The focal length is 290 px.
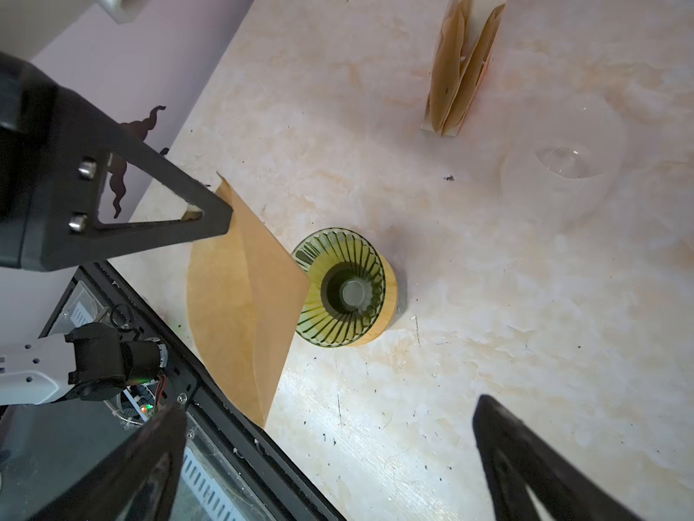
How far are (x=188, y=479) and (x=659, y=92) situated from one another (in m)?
0.76

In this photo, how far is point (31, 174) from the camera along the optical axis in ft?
0.32

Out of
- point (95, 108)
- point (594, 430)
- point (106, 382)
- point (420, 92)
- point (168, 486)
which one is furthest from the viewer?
point (420, 92)

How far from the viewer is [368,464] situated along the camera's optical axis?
1.205 ft

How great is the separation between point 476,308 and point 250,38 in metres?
0.63

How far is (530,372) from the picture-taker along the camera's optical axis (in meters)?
0.34

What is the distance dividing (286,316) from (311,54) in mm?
501

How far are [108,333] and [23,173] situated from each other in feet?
1.20

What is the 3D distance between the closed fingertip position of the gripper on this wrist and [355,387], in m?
0.31

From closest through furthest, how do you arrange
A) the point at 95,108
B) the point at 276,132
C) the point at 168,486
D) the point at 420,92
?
the point at 168,486 < the point at 95,108 < the point at 420,92 < the point at 276,132

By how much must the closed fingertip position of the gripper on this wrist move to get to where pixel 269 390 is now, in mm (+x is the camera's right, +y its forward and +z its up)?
(-39, 74, -24)

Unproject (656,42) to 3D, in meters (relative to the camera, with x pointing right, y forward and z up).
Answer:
(0.363, 0.356, 0.239)

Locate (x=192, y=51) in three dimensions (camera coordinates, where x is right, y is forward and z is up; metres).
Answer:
(-0.332, 0.587, 0.419)

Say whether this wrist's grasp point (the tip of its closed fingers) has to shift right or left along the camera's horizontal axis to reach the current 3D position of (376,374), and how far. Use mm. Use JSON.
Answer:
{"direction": "right", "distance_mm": 43}

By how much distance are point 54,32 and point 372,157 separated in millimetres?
368

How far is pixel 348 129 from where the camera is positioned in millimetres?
460

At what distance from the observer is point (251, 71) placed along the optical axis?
55.0 cm

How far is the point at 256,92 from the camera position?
53.6 centimetres

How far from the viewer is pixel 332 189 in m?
0.45

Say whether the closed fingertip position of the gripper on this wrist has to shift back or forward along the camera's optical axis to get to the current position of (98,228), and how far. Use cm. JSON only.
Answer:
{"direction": "forward", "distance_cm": 3.1}

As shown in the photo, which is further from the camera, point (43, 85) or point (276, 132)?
point (276, 132)

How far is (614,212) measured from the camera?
0.34 meters

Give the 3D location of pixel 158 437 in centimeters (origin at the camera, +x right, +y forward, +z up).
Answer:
(-5.2, 7.9, -4.5)

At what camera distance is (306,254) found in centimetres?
27.1

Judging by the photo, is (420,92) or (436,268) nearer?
(436,268)

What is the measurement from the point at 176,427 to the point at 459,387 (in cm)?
33.3

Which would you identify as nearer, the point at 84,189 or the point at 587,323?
the point at 84,189
